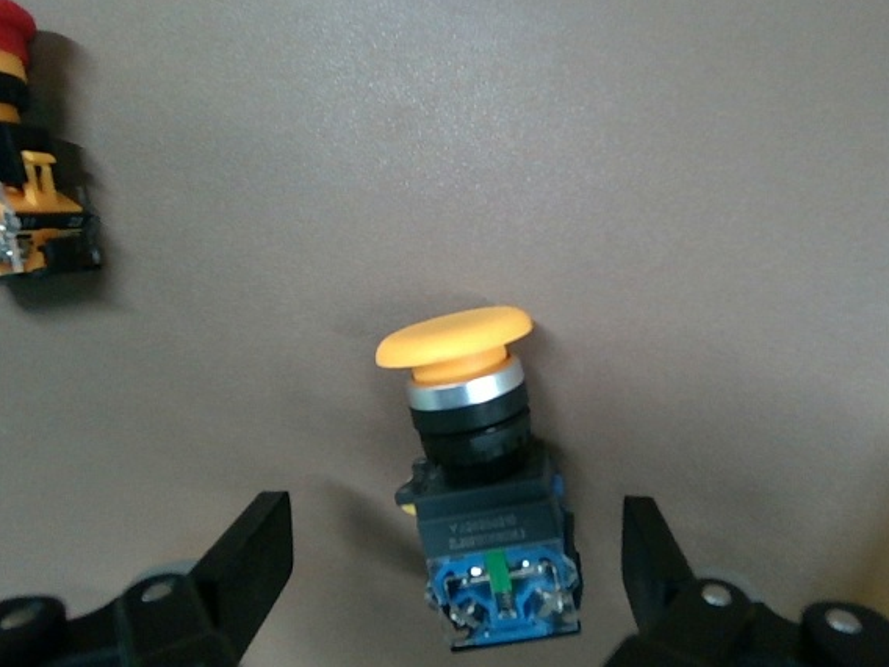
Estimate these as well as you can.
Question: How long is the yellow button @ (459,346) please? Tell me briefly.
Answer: About 3.7 cm.

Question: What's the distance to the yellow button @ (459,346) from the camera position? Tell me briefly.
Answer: Looks like 13.7 cm.

